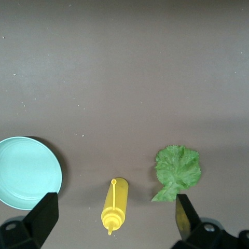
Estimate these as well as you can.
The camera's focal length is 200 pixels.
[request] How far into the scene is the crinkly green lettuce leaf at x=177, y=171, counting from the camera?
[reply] 49.9 centimeters
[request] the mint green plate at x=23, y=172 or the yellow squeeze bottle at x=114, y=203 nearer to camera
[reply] the yellow squeeze bottle
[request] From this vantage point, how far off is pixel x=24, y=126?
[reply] 52.2 centimeters
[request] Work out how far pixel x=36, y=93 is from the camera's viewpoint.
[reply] 50.5 centimeters
